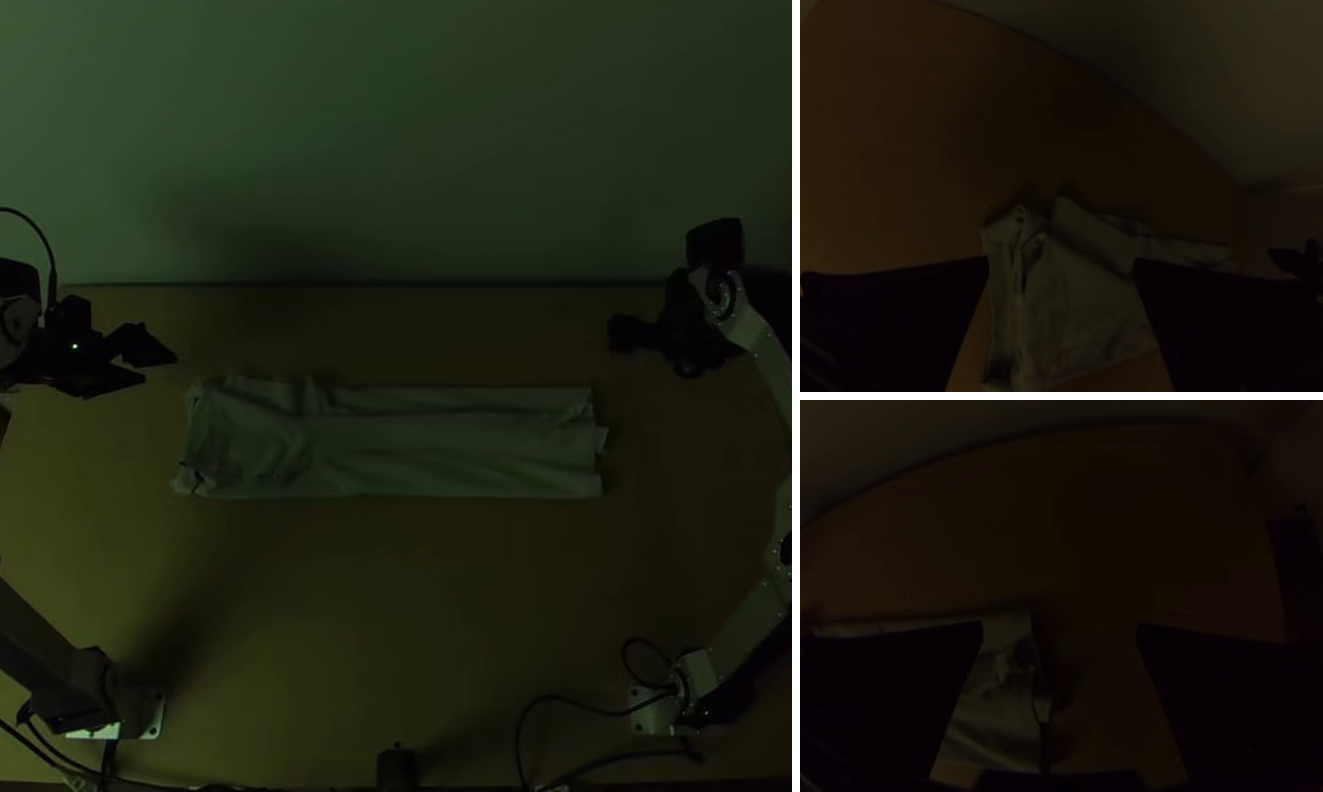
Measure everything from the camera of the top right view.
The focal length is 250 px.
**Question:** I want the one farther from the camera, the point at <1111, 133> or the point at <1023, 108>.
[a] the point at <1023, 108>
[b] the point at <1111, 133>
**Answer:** [b]

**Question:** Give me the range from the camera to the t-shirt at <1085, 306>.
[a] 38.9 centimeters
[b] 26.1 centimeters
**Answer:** [b]

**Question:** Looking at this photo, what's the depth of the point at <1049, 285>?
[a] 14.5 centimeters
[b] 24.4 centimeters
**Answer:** [b]

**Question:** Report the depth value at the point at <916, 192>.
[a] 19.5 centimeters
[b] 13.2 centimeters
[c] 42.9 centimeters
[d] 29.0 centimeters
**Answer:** [a]

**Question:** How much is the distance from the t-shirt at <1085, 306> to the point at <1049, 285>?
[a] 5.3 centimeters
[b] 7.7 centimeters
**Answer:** [a]

